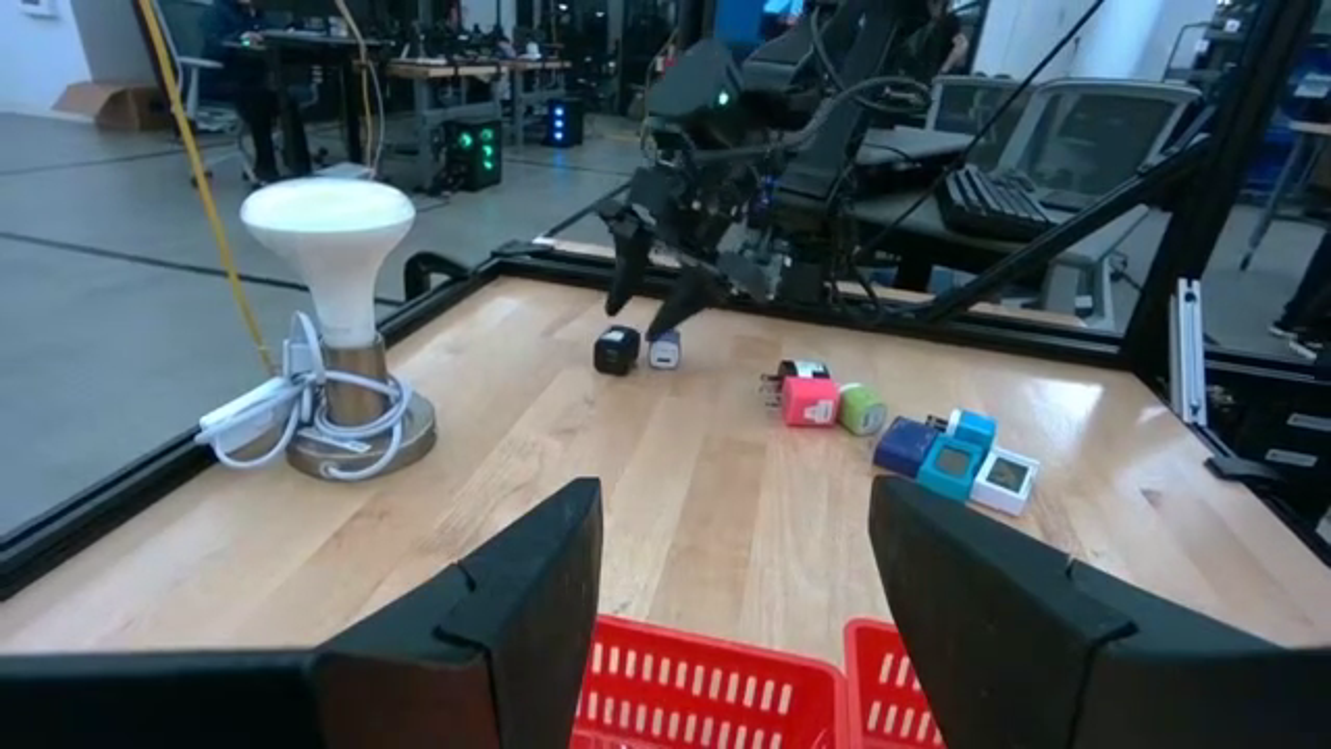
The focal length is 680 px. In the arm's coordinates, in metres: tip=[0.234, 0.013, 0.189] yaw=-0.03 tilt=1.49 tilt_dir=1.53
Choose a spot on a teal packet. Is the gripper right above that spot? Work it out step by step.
Teal packet: at (947, 456)
Where the gripper would land: below the picture
Error right in the picture ≈ 0.210 m
Error up in the picture ≈ 0.337 m
Picture right, in the arm's axes = (cos(yaw), sin(yaw)) = (cos(-0.03), sin(-0.03)) = (1.000, -0.030)
Picture up, in the arm's axes = (-sin(yaw), cos(yaw)) = (0.030, 1.000)
Move = error right × picture right + error up × picture up = 0.210 × (1.000, -0.030) + 0.337 × (0.030, 1.000) = (0.220, 0.331) m
Target = tip + move = (0.234, 0.013) + (0.220, 0.331) = (0.454, 0.344) m
Length of the move = √(0.220² + 0.331²) = 0.397 m
Lined up (within 0.02 m)? 0.397 ≥ 0.02, so no
